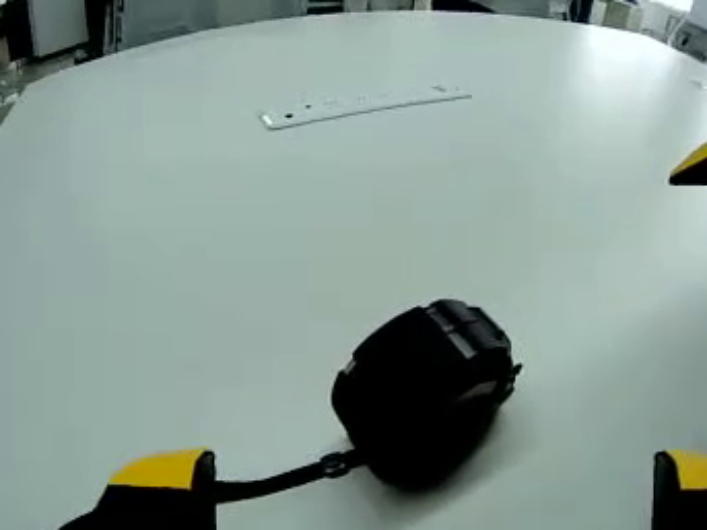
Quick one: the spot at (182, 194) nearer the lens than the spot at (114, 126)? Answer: yep
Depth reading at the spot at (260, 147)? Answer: 456 mm
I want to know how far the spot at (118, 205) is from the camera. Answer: 383 mm
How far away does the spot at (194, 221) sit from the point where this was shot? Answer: 363 mm
